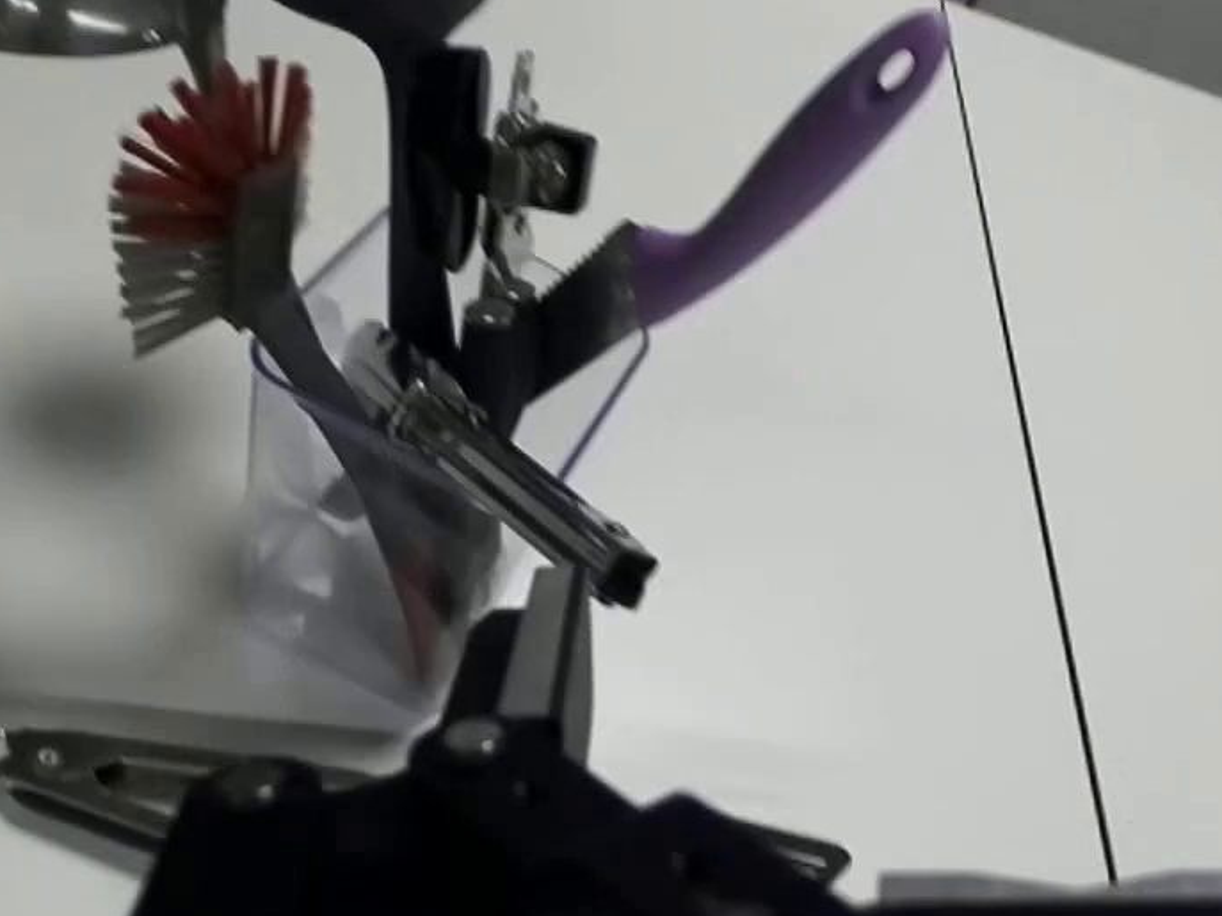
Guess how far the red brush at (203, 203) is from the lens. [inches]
12.6 inches.
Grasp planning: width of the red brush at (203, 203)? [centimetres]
4.8 centimetres.
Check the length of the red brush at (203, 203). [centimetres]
7.3 centimetres.
